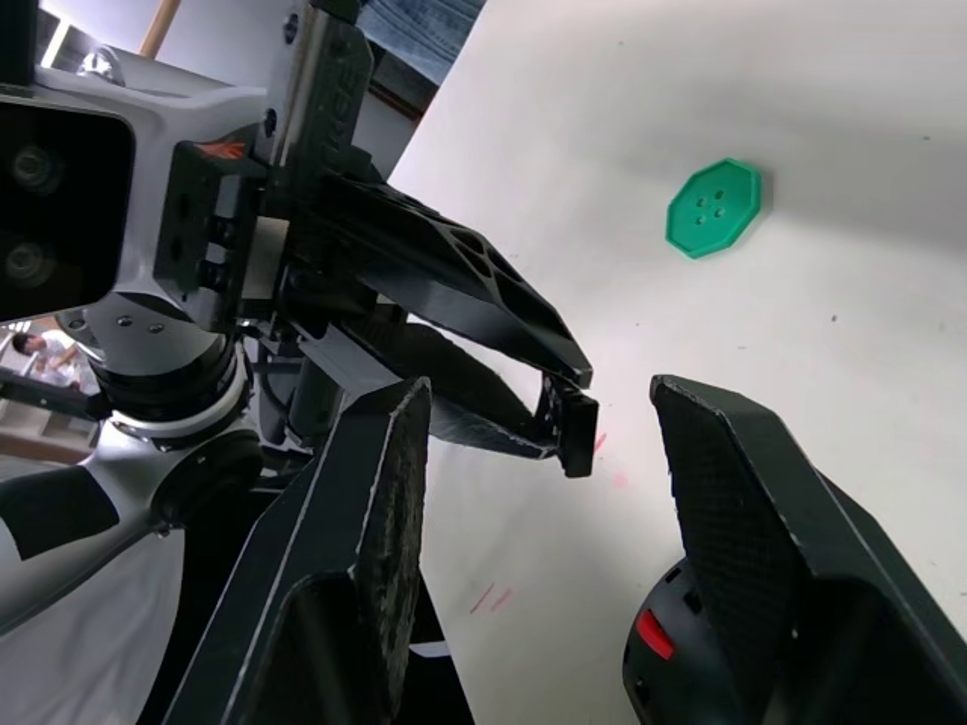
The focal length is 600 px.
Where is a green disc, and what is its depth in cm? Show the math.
Position in the image: (713, 206)
Opposite edges: (681, 249), (749, 165)
Apparent size = √((749 − 681)² + (249 − 165)²) = 108 px
Physical size ≈ 4.5 cm
Depth = focal length × physical size / apparent size = 600 × 4.5 / 108 = 25.0 cm
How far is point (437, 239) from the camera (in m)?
0.12
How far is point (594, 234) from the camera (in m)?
0.33
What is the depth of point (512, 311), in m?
0.12
